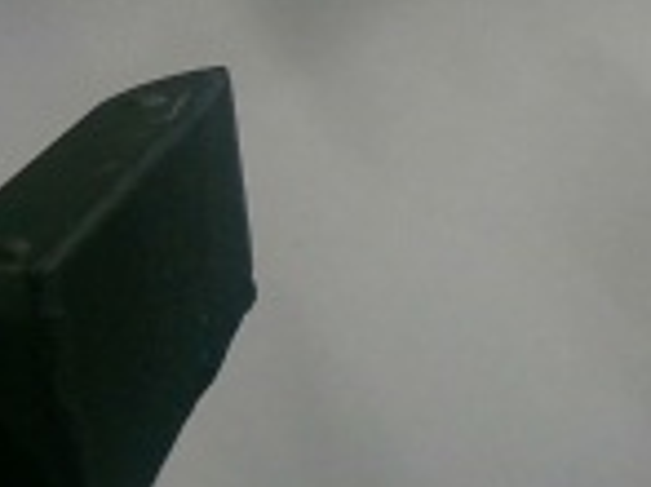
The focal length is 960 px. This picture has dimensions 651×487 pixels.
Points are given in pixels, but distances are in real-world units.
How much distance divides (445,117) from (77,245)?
106 millimetres

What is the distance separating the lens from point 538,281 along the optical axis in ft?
0.488

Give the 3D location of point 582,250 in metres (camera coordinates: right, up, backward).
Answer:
(0.040, -0.001, -0.146)

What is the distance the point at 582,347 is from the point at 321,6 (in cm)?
9.6

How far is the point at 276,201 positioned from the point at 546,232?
5.5 cm

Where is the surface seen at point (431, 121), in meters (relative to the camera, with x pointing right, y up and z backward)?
(0.019, 0.022, -0.173)

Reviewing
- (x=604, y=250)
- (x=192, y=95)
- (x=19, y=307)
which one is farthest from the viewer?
(x=604, y=250)

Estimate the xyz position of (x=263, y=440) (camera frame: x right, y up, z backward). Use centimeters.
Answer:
(-0.9, -3.2, -16.5)

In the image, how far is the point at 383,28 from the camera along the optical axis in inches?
7.42

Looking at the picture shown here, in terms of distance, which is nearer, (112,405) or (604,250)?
(112,405)

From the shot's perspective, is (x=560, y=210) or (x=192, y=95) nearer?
(x=192, y=95)

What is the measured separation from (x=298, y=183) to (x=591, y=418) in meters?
0.073

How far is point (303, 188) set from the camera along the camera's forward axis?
0.600 ft

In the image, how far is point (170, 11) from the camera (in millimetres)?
225

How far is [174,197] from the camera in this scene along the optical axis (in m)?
0.090

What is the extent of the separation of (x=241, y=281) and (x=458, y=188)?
0.220 feet

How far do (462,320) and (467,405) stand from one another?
14 mm

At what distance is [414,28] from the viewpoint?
0.184m

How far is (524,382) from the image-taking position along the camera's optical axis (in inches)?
5.65

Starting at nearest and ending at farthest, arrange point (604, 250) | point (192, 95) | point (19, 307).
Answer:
point (19, 307) < point (192, 95) < point (604, 250)

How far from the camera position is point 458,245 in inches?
6.28

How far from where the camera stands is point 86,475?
78 mm
